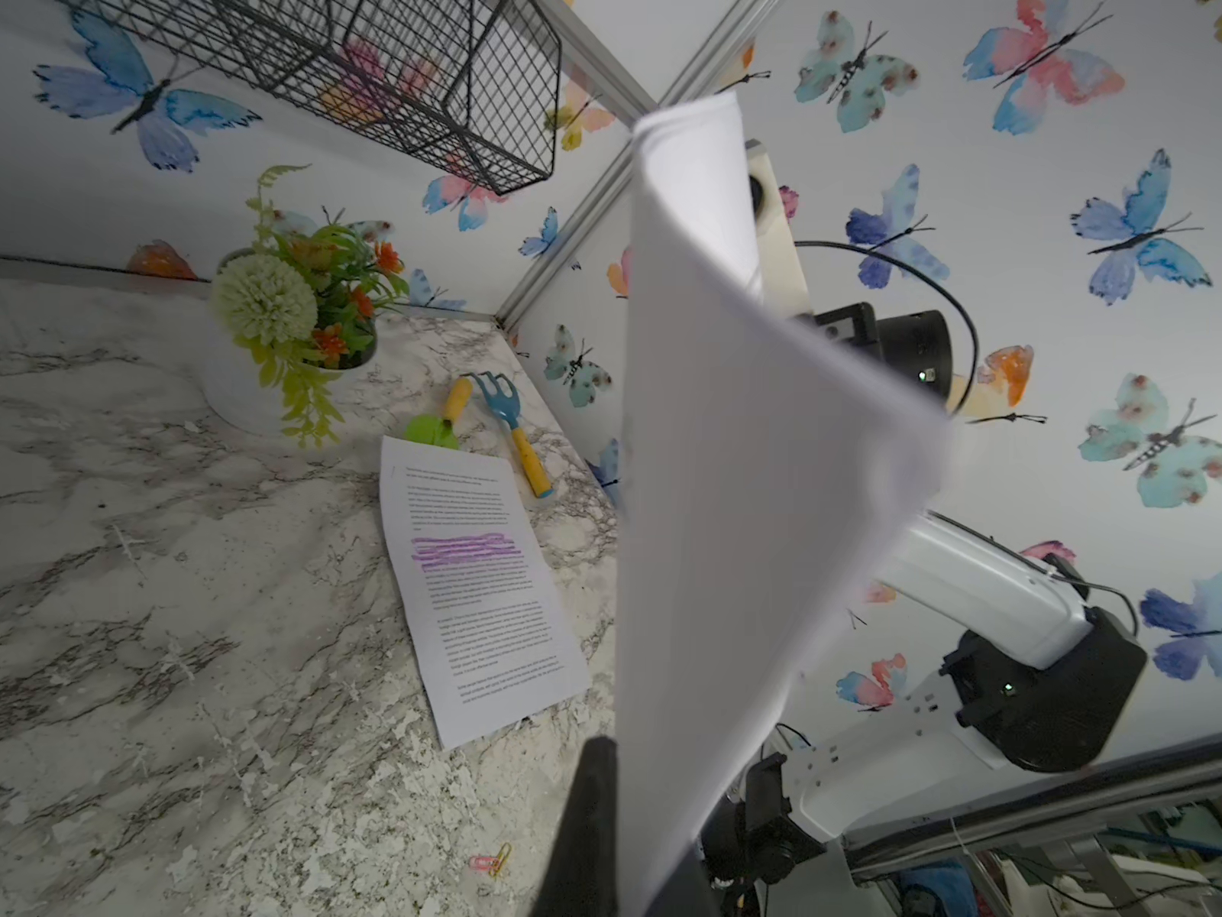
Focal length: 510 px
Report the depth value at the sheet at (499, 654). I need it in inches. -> About 21.3 in from the camera.
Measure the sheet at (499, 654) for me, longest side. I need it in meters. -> It's 0.297 m long.
